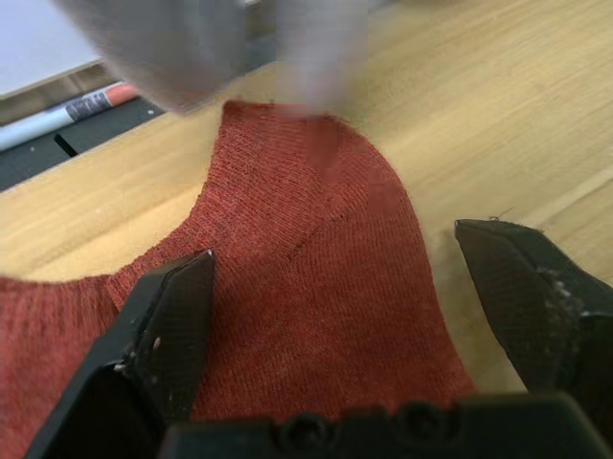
<question>How much distance lies between the surface at 175,166 and the surface at 437,43, point to point? Tell me briefly.</question>
<answer>Around 11.8 centimeters, point to point.</answer>
<question>How far away from the viewer does the surface at 175,166 sit? Tell me briefly.</question>
<answer>About 12.9 centimeters.</answer>
<question>camera to the surface at 404,303 longer than camera to the surface at 570,346? Return a boolean.</question>
<answer>True</answer>
<question>Which has the lower depth value, the surface at 62,266 or the surface at 437,43? Tell me briefly.</question>
<answer>The surface at 62,266 is closest.</answer>
